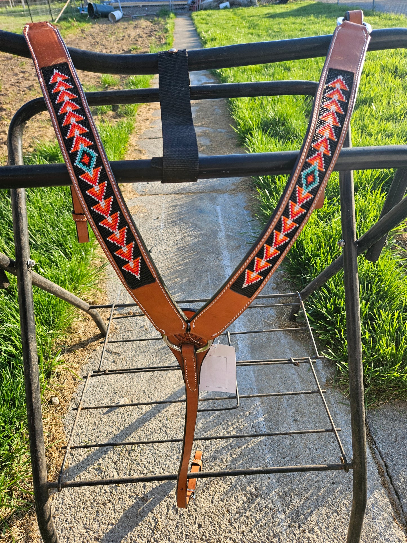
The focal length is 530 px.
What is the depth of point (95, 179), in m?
0.64
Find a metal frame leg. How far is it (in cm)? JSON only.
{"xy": [31, 354], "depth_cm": 83.1}
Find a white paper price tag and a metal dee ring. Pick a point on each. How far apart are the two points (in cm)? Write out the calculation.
White paper price tag: at (219, 370), depth ≈ 88.2 cm
Metal dee ring: at (179, 348), depth ≈ 78.1 cm
Offset across the image ≈ 8.1 cm
Depth offset = 88.2 − 78.1 = 10.1 cm
Total distance = √(offset across the image² + depth offset²) = √(8.1² + 10.1²) = 12.9 cm
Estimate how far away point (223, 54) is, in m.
0.76
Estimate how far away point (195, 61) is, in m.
0.76
